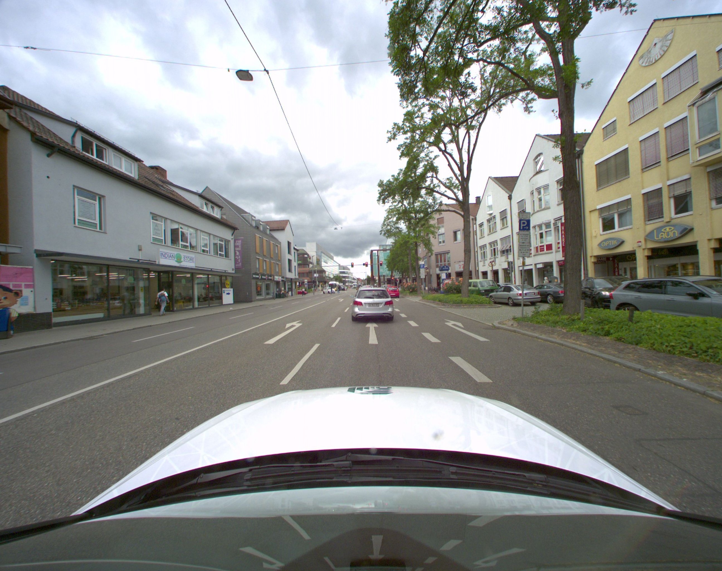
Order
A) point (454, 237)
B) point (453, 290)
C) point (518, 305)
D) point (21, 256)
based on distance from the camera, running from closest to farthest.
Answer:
point (21, 256)
point (518, 305)
point (453, 290)
point (454, 237)

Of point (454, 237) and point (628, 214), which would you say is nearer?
point (628, 214)

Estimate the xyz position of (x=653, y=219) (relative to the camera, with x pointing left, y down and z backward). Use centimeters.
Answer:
(-1798, -399, -1688)

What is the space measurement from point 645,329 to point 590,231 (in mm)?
20115

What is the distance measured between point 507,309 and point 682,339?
37.8ft

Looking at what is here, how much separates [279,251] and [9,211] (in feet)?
104

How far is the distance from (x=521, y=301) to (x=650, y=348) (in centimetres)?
1310

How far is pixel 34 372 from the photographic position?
531 centimetres

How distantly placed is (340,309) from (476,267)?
34702mm

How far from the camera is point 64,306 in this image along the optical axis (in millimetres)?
13057

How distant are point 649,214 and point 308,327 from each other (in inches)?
880

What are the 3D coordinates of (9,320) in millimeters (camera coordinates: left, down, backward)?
(12750, 1294, -9654)

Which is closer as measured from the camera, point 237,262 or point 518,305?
point 518,305

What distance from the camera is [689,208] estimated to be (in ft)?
49.5

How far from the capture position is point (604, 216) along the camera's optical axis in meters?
21.4

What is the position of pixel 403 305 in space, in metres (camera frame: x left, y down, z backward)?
(-2.90, 1.62, -20.94)

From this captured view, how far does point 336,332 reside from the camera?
29.4ft

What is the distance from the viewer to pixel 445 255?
50584mm

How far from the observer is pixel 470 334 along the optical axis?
8.14 metres

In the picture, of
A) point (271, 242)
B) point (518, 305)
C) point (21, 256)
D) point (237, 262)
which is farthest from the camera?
point (271, 242)

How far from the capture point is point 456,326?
32.8ft

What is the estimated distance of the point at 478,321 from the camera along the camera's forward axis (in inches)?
445

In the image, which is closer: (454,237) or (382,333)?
(382,333)
